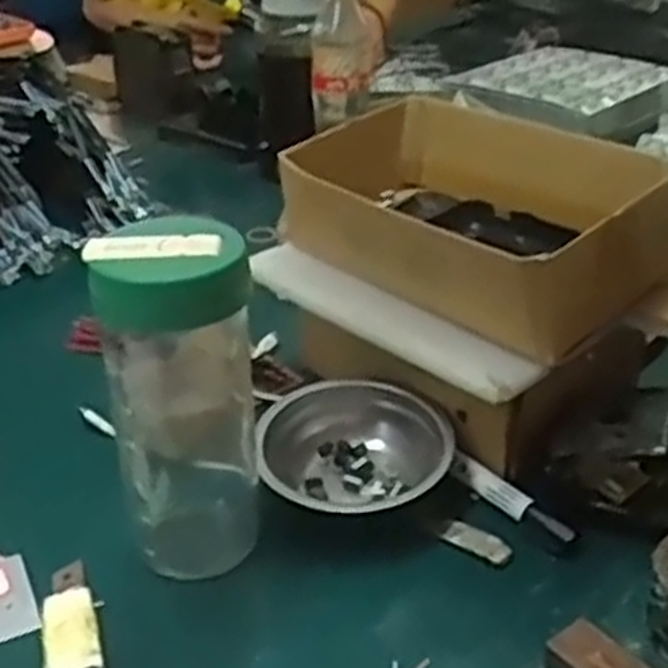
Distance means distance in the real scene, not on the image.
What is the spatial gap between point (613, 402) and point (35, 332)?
0.465m

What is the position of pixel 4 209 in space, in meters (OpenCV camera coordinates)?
(-0.326, -0.123, 0.983)

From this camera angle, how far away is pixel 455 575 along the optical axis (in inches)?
23.19

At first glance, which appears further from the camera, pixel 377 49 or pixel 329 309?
pixel 377 49

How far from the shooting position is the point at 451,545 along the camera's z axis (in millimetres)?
604

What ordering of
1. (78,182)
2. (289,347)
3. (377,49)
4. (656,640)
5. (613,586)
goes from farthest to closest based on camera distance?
(377,49)
(78,182)
(289,347)
(613,586)
(656,640)

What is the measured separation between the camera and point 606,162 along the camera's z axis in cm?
67.9

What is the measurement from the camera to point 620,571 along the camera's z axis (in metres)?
0.588

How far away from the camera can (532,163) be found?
73.2 centimetres

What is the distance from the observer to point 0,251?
95.2 centimetres

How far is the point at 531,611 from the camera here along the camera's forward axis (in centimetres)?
56.2

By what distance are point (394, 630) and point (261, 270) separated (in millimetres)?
277

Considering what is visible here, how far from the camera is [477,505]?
634mm

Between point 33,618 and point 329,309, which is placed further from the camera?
point 329,309

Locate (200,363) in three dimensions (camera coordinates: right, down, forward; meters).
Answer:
(-0.085, 0.019, 0.626)

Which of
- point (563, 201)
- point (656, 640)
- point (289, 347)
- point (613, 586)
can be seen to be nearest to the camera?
point (656, 640)

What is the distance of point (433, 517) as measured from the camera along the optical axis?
61.9cm

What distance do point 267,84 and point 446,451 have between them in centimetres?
58.9

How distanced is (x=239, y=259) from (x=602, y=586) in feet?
0.955

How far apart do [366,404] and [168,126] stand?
676mm

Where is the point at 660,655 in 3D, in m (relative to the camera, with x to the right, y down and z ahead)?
(0.176, 0.173, 0.524)

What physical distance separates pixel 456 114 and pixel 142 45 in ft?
2.055

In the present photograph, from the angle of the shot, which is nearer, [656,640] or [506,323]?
[656,640]
